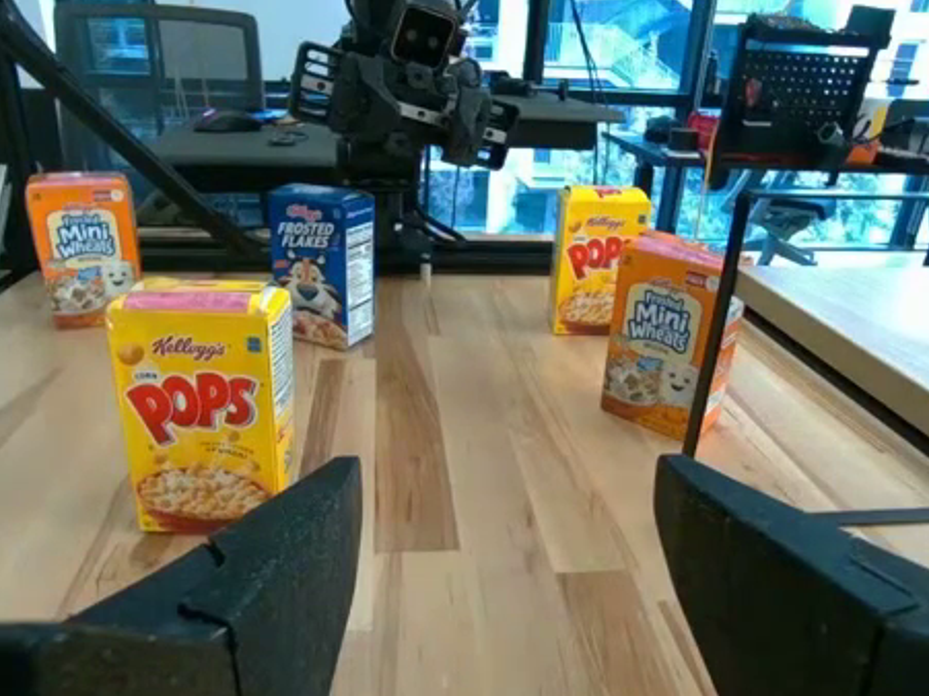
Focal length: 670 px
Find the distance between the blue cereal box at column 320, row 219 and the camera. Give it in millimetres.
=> The blue cereal box at column 320, row 219 sits about 515 millimetres away.
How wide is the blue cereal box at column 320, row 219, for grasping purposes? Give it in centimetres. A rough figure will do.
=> 8 centimetres or so.
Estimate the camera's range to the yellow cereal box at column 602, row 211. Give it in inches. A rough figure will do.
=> Roughly 22 inches.
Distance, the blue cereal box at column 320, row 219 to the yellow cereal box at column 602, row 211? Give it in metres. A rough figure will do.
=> Looks like 0.23 metres.
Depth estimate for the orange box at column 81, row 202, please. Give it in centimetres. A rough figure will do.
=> It's 53 centimetres away.
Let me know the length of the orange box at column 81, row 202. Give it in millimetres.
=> around 126 millimetres
